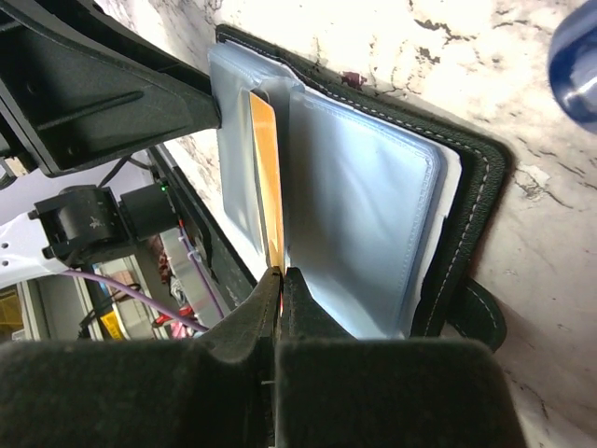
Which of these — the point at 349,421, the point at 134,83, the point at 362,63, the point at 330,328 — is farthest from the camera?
the point at 134,83

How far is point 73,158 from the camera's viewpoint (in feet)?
0.576

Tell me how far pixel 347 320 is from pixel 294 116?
0.085 m

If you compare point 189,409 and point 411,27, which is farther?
point 411,27

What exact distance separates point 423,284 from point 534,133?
0.053 m

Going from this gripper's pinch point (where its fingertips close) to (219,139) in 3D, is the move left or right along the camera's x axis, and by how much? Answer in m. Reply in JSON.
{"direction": "left", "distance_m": 0.037}

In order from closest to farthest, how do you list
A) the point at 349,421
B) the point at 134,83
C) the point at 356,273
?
the point at 349,421 < the point at 356,273 < the point at 134,83

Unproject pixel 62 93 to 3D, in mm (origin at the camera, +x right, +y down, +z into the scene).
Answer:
(-108, -60, 163)

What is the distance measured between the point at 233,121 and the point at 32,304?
2.638 meters

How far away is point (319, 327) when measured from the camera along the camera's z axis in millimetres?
85

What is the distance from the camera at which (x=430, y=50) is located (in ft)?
0.292

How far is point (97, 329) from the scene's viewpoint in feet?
6.923

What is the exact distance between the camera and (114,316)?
216.4cm

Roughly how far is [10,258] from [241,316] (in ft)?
1.279

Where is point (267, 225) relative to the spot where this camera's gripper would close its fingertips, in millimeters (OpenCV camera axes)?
(-8, -20, 4)

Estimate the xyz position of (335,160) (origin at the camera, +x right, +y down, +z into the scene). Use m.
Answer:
(0.011, -0.022, 0.121)

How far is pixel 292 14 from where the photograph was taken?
130mm

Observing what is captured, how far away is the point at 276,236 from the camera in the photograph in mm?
145

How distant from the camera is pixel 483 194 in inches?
3.49

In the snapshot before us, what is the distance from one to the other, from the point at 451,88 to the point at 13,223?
17.32 inches

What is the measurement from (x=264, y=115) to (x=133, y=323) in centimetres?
233.1

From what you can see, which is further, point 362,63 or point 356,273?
point 356,273

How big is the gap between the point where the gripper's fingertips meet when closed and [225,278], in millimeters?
280

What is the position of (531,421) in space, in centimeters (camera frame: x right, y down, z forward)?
(6.9, 5.8, 10.8)

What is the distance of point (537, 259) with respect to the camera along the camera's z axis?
3.39 inches

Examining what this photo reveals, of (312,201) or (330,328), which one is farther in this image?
(312,201)

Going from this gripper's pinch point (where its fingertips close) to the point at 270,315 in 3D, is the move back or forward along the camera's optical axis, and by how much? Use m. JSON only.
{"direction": "back", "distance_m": 0.055}
